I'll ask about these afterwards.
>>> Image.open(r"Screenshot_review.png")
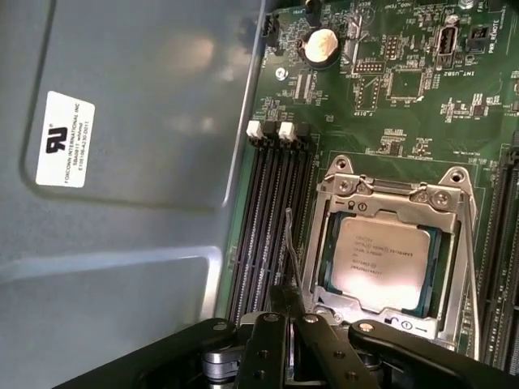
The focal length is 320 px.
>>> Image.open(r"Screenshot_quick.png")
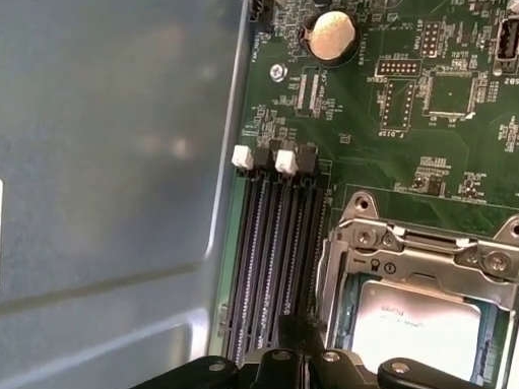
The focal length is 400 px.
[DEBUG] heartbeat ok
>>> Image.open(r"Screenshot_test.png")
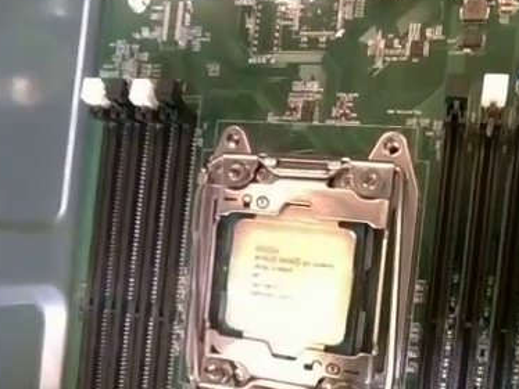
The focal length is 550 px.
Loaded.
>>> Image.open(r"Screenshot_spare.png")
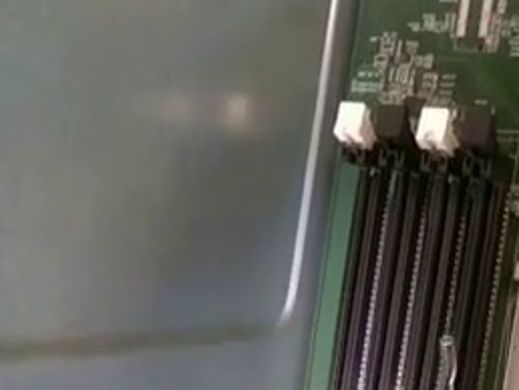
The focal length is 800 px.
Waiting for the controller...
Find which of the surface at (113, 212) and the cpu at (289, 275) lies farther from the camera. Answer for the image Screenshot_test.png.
The surface at (113, 212) is the farther one.

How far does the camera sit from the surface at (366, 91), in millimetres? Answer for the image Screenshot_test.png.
I'd say 183 mm.

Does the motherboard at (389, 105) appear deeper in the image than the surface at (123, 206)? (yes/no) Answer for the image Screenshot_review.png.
yes

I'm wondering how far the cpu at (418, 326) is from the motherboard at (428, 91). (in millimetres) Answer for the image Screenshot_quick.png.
The distance is about 87 mm.

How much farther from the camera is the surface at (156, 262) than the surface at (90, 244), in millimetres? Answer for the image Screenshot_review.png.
The surface at (156, 262) sits 36 mm further back.

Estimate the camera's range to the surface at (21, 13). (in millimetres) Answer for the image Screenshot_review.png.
I'd say 89 mm.

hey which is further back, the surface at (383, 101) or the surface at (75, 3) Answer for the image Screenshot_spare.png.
The surface at (383, 101) is deeper.

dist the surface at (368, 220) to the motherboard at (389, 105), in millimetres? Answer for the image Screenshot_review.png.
62 mm

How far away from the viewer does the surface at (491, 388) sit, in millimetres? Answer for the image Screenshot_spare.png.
Maybe 168 mm.

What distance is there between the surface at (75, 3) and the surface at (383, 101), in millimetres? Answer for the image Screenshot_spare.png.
82 mm or so.

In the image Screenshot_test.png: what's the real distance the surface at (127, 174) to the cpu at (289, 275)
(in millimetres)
Somewhere around 73 mm.

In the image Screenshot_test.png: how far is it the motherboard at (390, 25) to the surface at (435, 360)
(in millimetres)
Straight line: 109 mm.

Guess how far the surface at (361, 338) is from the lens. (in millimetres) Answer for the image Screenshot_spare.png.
187 mm or so.

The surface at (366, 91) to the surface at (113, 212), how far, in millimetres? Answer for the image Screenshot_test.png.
Roughly 102 mm.

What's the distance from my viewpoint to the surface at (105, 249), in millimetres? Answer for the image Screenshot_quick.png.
I'd estimate 132 mm.

